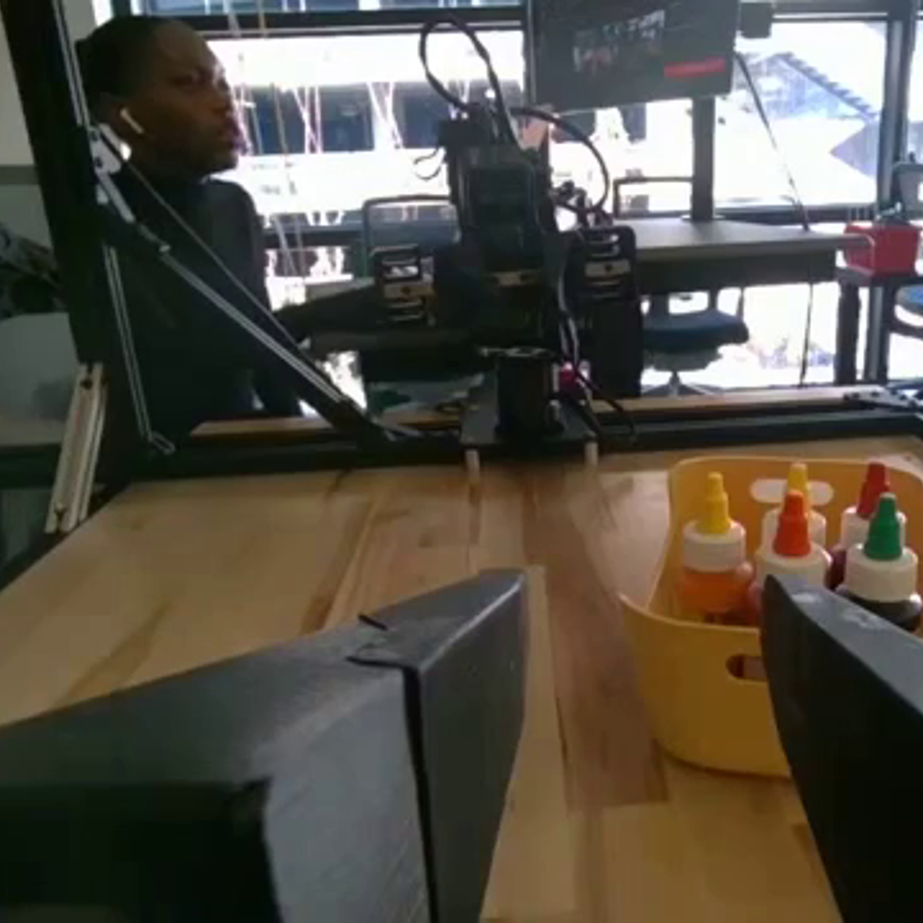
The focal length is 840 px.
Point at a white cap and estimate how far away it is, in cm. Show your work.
Pixel: (878, 580)
Edge pixels: (847, 571), (916, 578)
Size in pixels = sqrt((916 - 847)**2 + (578 - 571)**2) = 69 px
Real size ~ 2.6 cm
Distance from the camera = focal length * real size / size in pixels = 840 * 2.6 / 69 = 31.7 cm
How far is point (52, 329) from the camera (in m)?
0.795
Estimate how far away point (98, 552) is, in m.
0.596
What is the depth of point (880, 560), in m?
0.328
